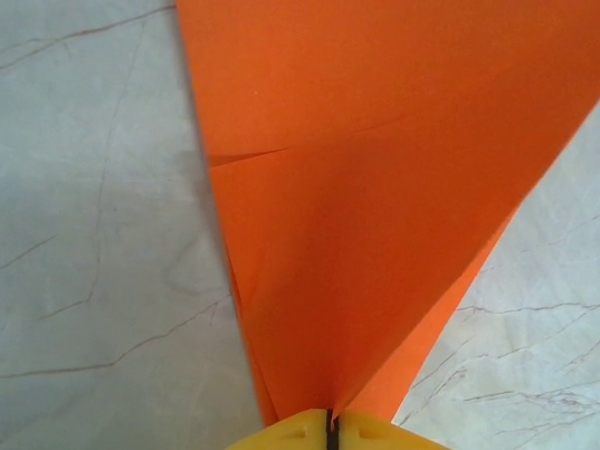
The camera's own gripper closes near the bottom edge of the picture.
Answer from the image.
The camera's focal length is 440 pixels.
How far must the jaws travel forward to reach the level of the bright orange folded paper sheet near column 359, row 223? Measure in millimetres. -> 25
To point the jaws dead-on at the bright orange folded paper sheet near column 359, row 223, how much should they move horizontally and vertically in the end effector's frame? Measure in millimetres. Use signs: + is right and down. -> 6, -38
